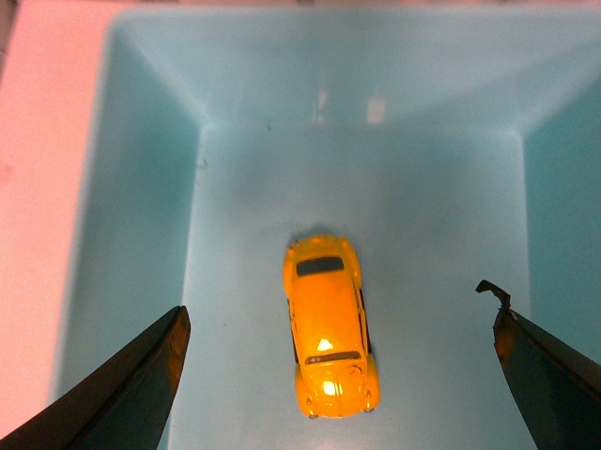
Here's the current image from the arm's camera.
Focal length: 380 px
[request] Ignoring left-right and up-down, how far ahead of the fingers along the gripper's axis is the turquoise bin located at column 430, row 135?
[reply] 0.165 m
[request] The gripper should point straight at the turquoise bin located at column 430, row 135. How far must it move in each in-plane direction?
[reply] Right: 0.077 m and up: 0.001 m
